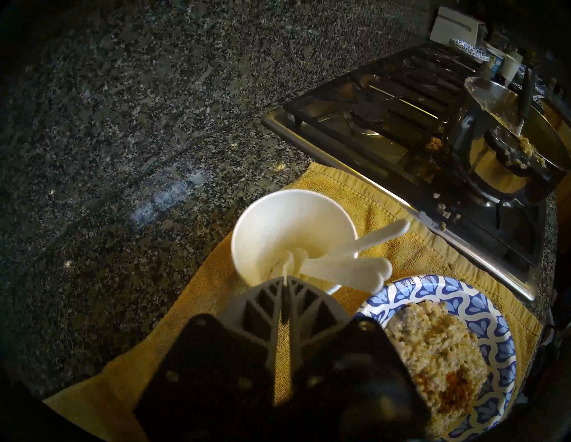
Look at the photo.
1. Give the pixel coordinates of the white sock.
white sock not visible
2. I want to know how far point x=439, y=248 is from the camera. In metres, please. Digits only.
0.251
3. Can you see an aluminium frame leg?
no
4. Of the white paper cup and point x=220, y=91, which one is farther from the camera?
point x=220, y=91
